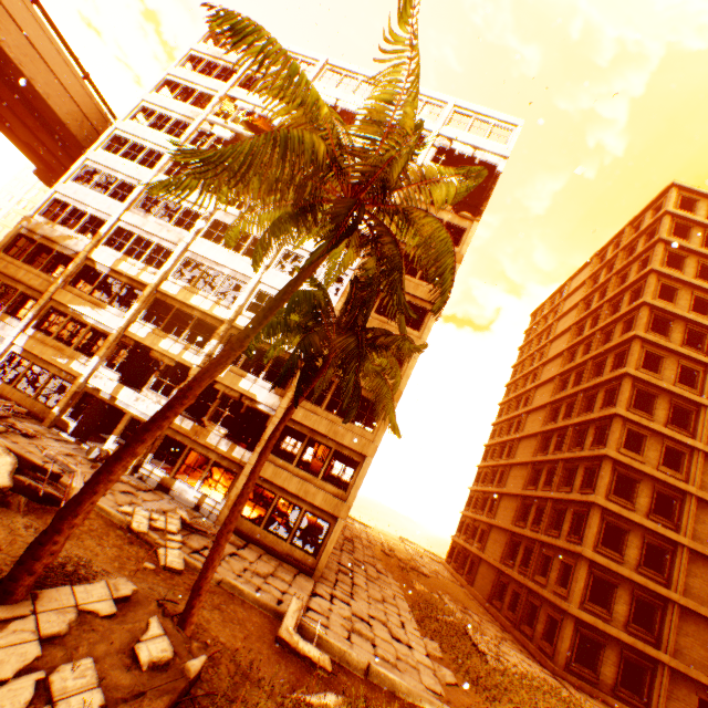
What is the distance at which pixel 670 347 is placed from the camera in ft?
80.3

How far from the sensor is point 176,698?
5297 mm

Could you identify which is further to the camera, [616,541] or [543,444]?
[543,444]

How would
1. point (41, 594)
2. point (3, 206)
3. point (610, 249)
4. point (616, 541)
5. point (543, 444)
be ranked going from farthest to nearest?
1. point (3, 206)
2. point (610, 249)
3. point (543, 444)
4. point (616, 541)
5. point (41, 594)

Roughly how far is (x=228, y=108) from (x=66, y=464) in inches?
996

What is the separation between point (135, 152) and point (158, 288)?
36.2ft

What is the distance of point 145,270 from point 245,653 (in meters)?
19.6

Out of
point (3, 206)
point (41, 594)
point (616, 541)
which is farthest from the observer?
point (3, 206)

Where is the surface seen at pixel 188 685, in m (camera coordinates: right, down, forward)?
(-2.59, 5.19, 5.55)

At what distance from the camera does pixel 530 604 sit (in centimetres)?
2353

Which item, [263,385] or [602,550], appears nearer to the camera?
[263,385]

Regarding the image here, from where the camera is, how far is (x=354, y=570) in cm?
2006

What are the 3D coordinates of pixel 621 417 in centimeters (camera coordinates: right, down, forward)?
(1755, 418, 2325)

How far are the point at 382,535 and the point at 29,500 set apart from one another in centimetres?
3685

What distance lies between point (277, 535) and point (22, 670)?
39.2ft

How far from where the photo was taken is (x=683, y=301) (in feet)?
85.6

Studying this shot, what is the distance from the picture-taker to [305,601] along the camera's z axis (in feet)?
41.2

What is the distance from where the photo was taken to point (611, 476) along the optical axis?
22.1m

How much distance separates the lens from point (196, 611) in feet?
22.7

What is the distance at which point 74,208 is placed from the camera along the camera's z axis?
22219 millimetres

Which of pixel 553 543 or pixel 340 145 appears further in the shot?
pixel 553 543

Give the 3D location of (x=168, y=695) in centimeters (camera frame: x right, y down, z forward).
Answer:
(-272, 500, 519)

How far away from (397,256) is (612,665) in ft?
83.5
